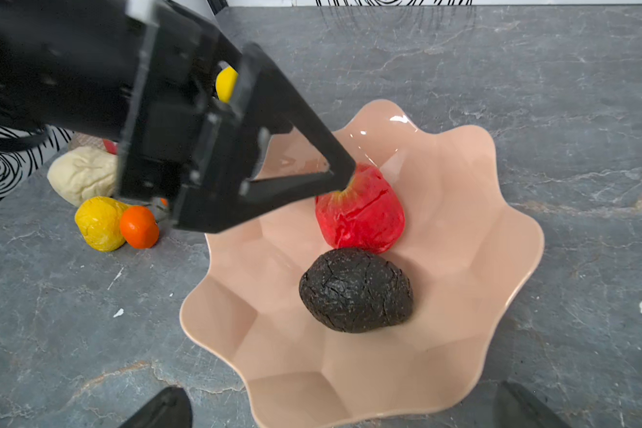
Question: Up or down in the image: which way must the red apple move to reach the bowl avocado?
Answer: down

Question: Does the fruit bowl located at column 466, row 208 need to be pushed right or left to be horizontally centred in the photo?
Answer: left

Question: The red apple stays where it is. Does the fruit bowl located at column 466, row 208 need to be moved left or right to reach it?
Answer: left

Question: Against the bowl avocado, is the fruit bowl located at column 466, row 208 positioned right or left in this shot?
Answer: right

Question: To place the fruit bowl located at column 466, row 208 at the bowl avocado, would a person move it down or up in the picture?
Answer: down

